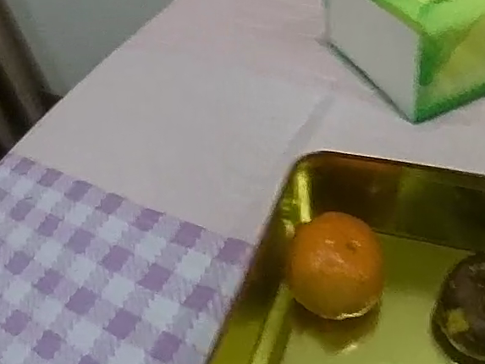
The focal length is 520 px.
Prompt: In which direction, left or right, would the orange near <333, 252> travel across the frame if it were taken away from the middle?
Response: Right.

Prompt: Which side edge of the image, right or left, would the orange near <333, 252> reach if pushed sideways along the longest route out?
Response: Left.

